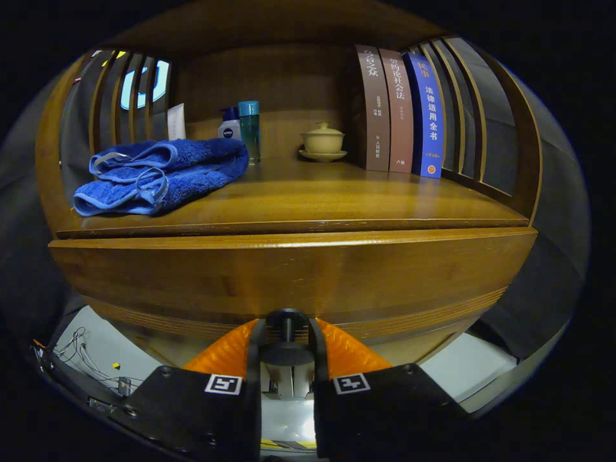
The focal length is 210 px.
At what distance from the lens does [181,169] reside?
158 mm

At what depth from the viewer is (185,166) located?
0.160 m

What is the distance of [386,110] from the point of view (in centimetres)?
23.9

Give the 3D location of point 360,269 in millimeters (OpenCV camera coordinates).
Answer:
(30, 24, 114)

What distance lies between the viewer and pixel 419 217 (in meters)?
0.125

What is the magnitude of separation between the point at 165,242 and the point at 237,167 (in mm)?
169

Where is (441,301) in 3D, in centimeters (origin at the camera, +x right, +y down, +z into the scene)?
(10.9, 6.3, 13.6)

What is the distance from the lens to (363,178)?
0.751 ft

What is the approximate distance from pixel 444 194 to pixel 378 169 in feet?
0.415

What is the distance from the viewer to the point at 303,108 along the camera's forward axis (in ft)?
1.215

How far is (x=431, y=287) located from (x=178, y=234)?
7.00 inches

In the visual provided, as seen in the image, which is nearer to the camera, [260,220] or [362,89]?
[260,220]

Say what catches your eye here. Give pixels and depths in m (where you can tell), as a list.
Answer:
- dark round knob (287,319): 0.122 m
- small white-and-blue bottle (228,126): 0.330 m
- saucer (323,156): 0.337 m
- pale floor (98,350)
- folded blue towel (159,174)

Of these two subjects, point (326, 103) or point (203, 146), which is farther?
point (326, 103)

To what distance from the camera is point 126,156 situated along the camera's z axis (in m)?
0.149

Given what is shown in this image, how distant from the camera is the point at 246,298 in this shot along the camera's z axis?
0.119 m

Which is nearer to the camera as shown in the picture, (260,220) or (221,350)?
(221,350)

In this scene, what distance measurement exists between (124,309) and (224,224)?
0.142 m
